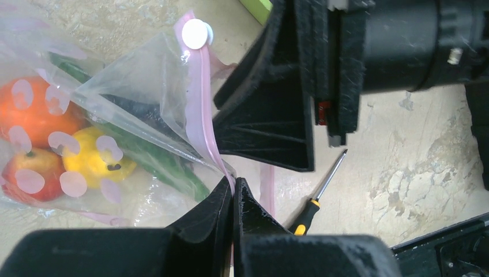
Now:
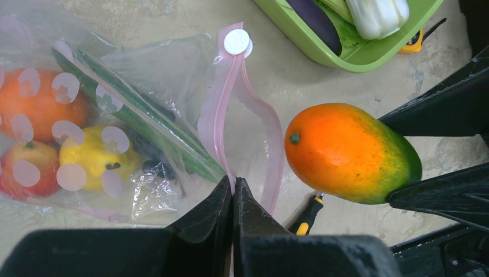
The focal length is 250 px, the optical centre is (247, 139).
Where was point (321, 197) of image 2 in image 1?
[317, 200]
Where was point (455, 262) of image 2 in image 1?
[451, 265]
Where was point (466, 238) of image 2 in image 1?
[461, 240]
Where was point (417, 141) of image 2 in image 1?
[409, 145]
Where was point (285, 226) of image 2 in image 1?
[284, 227]
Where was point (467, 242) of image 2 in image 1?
[462, 244]
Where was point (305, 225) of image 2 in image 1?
[302, 227]
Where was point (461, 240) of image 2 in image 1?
[455, 243]
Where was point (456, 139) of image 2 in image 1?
[447, 143]
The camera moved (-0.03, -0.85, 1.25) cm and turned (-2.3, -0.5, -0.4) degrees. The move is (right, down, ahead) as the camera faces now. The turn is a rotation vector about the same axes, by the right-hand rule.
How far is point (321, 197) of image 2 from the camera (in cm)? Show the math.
Match in image 1: (317, 200)
Lens distortion: small
With the camera's turn undone = (317, 200) rotated by (2.3, 0.5, 0.4) degrees = (318, 190)
Shift in y = 190 - 197 = -7 px, too small to triangulate
Depth ≈ 37.4 cm
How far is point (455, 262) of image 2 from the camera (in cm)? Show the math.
Match in image 1: (451, 265)
Lens distortion: small
With the camera's turn undone = (451, 265) rotated by (2.3, 0.5, 0.4) degrees = (450, 255)
Shift in y = 255 - 262 = -7 px, too small to triangulate
Depth ≈ 45.5 cm
